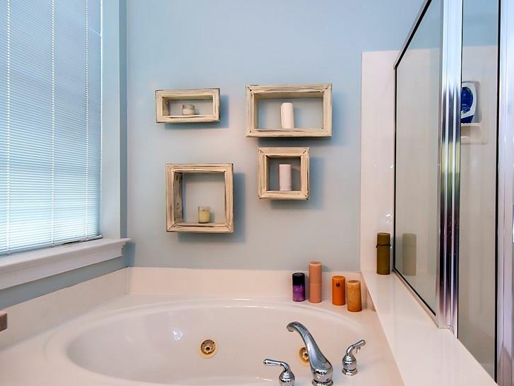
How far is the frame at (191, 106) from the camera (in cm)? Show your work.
Endpoints: (155, 107), (220, 105)
Actual size ≈ 40.4 cm
Apparent size = sqrt((220 - 155)^2 + (107 - 105)^2) = 65 px
Focal length ≈ 330 px
Depth = focal length * actual size / apparent size = 330 * 40.4 / 65 = 205.1 cm
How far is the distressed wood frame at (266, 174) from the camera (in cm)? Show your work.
Endpoints: (283, 147), (283, 200)
Actual size ≈ 32.1 cm
Apparent size = 200 - 147 = 53 px
Depth = focal length * actual size / apparent size = 330 * 32.1 / 53 = 199.9 cm
